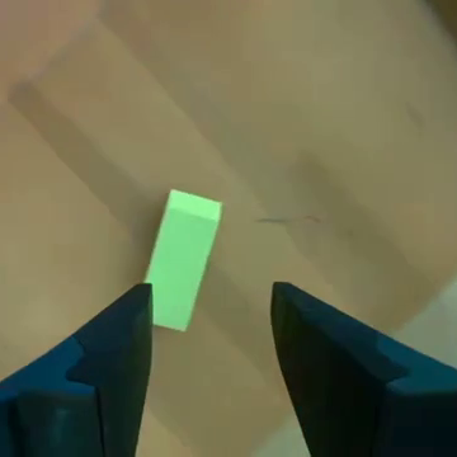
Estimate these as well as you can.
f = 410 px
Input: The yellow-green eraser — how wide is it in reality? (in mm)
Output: 20mm.
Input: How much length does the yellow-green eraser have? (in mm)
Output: 49mm.
